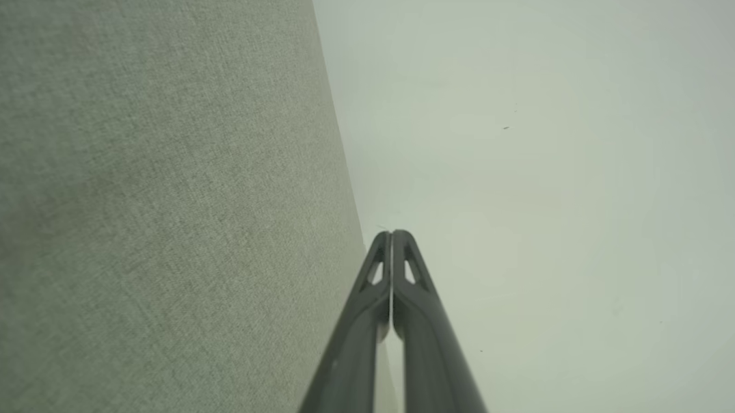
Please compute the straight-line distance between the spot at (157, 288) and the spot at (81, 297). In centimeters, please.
3.4 centimeters
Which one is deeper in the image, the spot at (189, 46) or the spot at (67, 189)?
the spot at (189, 46)
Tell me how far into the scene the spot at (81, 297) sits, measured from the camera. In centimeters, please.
13.3 centimeters
